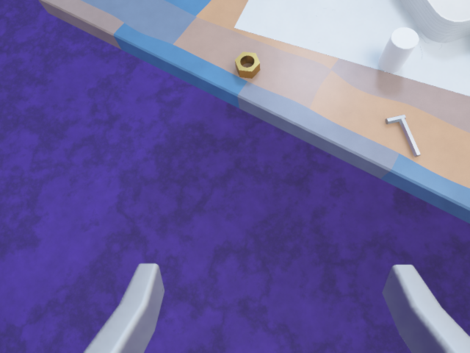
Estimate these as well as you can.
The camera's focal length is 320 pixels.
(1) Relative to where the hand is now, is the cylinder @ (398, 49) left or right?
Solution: It's right for the cylinder @ (398, 49).
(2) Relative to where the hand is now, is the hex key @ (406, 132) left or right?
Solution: It's right for the hex key @ (406, 132).
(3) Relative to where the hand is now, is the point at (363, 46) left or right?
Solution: It's right for the point at (363, 46).
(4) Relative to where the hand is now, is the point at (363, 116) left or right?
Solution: It's right for the point at (363, 116).
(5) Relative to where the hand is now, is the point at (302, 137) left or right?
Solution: It's right for the point at (302, 137).
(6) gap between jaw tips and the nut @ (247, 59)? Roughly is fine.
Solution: About 31 centimetres straight-line.
